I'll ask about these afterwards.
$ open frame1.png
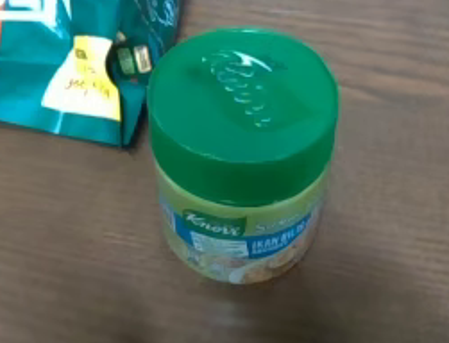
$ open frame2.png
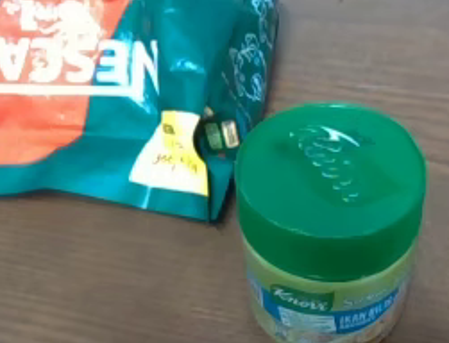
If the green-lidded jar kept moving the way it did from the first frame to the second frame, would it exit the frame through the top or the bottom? the bottom
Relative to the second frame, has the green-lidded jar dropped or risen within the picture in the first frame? risen
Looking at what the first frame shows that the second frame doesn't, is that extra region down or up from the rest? down
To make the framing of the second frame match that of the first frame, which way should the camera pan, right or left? right
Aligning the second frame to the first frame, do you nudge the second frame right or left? left
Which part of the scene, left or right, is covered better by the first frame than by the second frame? right
